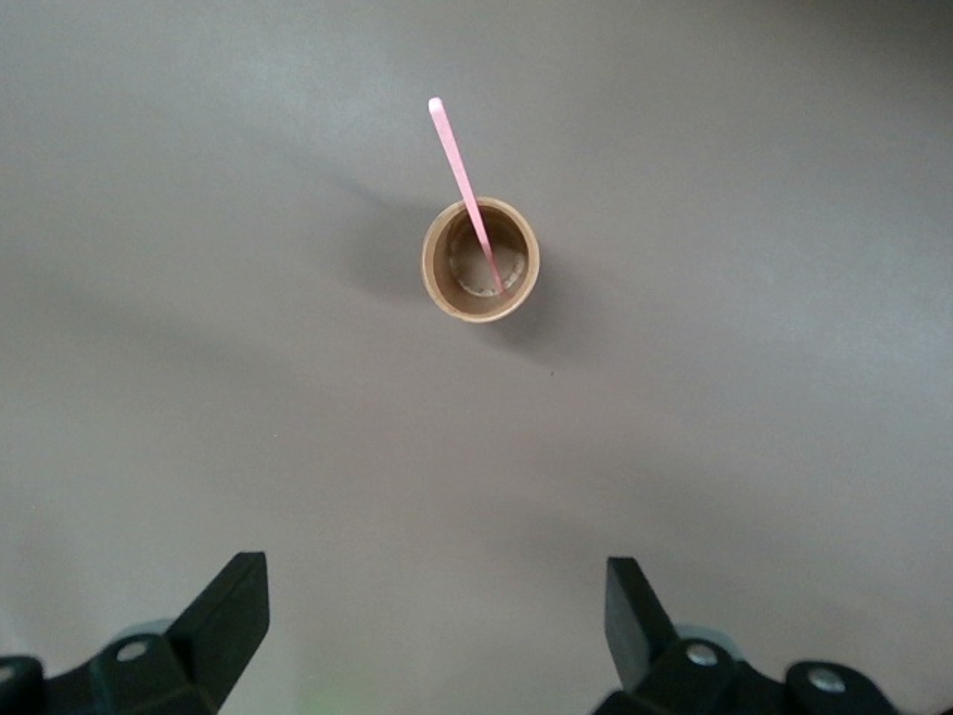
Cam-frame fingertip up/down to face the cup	up
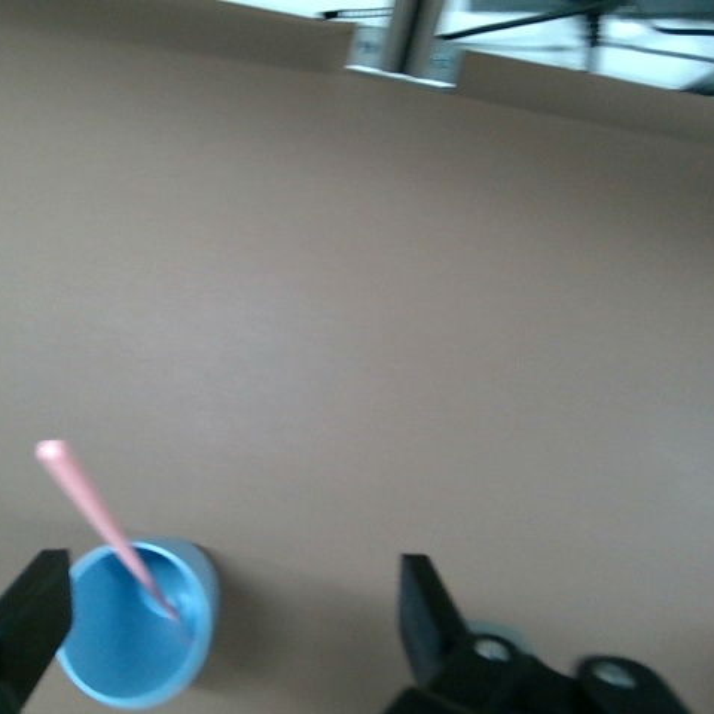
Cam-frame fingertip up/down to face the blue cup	down
